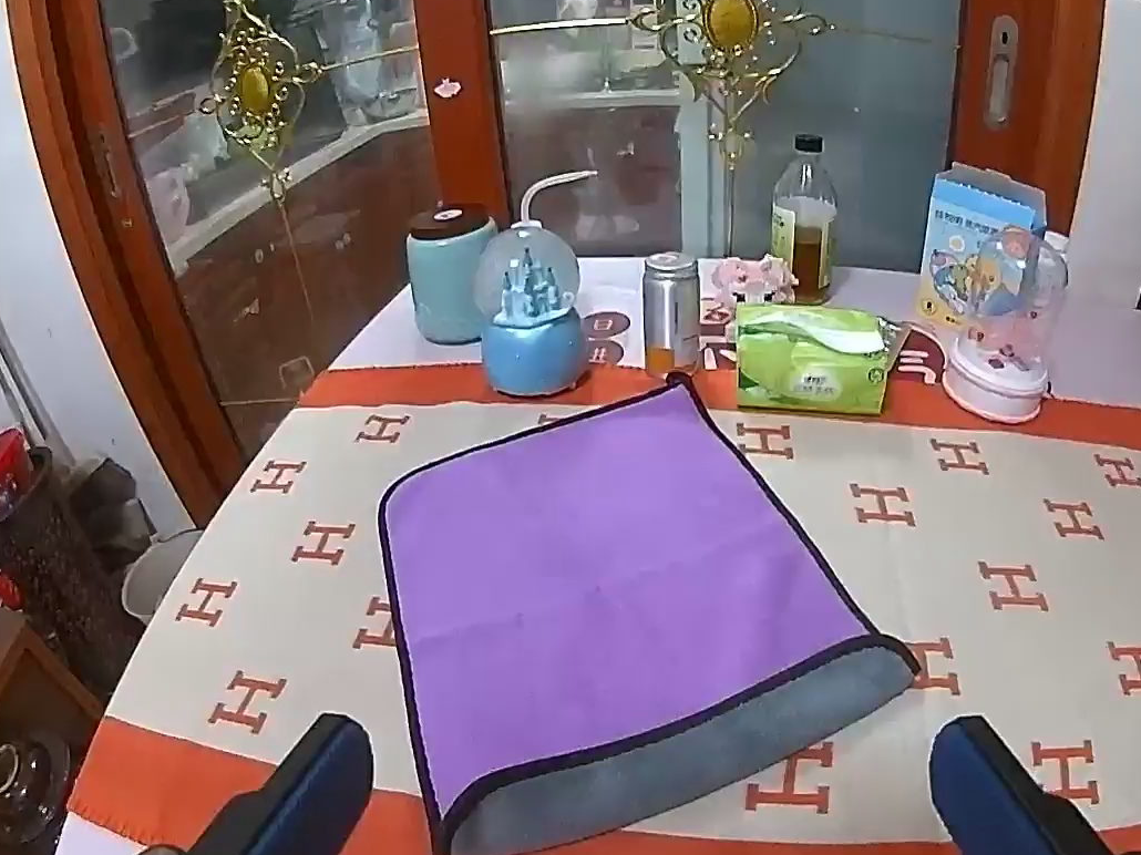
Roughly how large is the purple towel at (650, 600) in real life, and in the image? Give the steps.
True span ≈ 29.2 cm
Opposite edges: (403, 689), (811, 543)
Apparent span = sqrt((811 - 403)^2 + (689 - 543)^2) = 433 px
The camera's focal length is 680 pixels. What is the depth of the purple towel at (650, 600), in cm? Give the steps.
Depth = focal length * true span / apparent span = 680 * 29.2 / 433 = 45.9 cm
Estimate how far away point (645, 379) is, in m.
0.644
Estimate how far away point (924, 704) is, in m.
0.381
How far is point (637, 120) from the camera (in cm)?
78.4
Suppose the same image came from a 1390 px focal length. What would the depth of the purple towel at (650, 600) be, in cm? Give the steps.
Depth = focal length * true span / apparent span = 1390 * 29.2 / 433 = 93.7 cm
